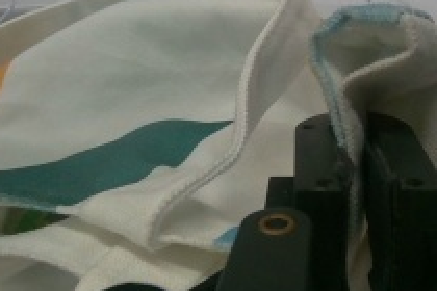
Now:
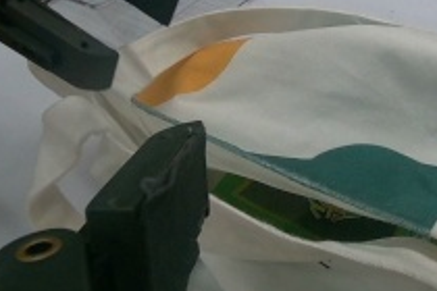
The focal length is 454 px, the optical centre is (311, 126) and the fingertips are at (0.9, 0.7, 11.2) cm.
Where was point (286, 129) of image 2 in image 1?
[69, 135]
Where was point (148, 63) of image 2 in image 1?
out of view
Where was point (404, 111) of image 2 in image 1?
[179, 76]
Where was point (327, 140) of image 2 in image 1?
[112, 132]
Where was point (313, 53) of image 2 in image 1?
[74, 48]
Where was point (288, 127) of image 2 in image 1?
[71, 132]
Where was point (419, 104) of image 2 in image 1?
[190, 64]
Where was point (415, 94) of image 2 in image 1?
[182, 55]
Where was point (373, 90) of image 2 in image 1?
[142, 65]
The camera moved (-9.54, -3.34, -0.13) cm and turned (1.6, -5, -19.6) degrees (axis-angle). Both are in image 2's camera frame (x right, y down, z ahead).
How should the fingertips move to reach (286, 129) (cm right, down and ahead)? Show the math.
Match in image 1: (69, 135)
Lens distortion: small
Corrected for the turn = (69, 135) rotated by (-1.6, 5, 19.6) degrees = (126, 75)
Disparity in x = 126 - 286 = -160 px
Pixels from centre = 126 - 311 = -185 px
Depth = (focal length * move right - pixels from centre * move ahead) / disparity = (454 * (-9.54) - (-185) * (-0.13)) / (-160) = (-4331.16 - 24.05) / (-160) = -4355.21 / (-160) = 27.2 cm
Right of the camera = (x - centre x) * depth / focal length = (286 - 311) * 27.2 / 454 = -1.5 cm
Down from the camera = (y - centre y) * depth / focal length = (129 - 126) * 27.2 / 454 = 0.2 cm
Offset = (right, down, depth) - fingertips = (-1.5, 0.2, 27.2) - (0.9, 0.7, 11.2) = (-2.4, -0.5, 16.0) cm
Between the fingers? no
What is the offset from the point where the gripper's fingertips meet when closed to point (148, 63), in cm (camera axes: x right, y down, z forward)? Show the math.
Match in image 1: out of view, so can't triangulate
Estimated depth: about 29.9 cm
Right of the camera = (x - centre x) * depth / focal length = (148 - 311) * 29.9 / 454 = -10.7 cm
Down from the camera = (y - centre y) * depth / focal length = (63 - 126) * 29.9 / 454 = -4.1 cm
Offset = (right, down, depth) - fingertips = (-10.7, -4.1, 29.9) - (0.9, 0.7, 11.2) = (-11.6, -4.8, 18.7) cm
Between the fingers? no
